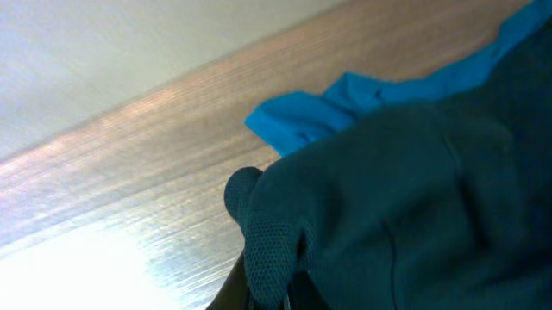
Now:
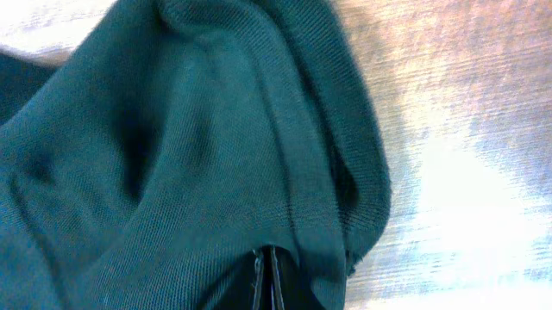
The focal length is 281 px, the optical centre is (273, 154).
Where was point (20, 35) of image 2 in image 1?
[27, 234]
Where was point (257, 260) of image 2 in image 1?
on the gripper
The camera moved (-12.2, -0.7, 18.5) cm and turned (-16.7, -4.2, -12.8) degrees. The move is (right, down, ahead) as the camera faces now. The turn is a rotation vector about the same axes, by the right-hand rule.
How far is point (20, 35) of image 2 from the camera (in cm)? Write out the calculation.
Same point in image 1: (27, 234)
Lens distortion: small
With the camera's turn undone = (27, 234) rotated by (16.7, 4.2, 12.8) degrees = (62, 99)
Disparity in y = 99 - 35 = 64 px
Pixels from centre = 99 - 154 = -55 px
Depth = (focal length * move down - pixels from centre * move ahead) / disparity = (281 * (-0.7) - (-55) * 18.5) / 64 = (-196.7 - (-1017.5)) / 64 = 820.8 / 64 = 12.8 cm
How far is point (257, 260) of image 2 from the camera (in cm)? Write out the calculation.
Same point in image 1: it moves with the camera, so can't triangulate
Depth by eye ~ 7.7 cm
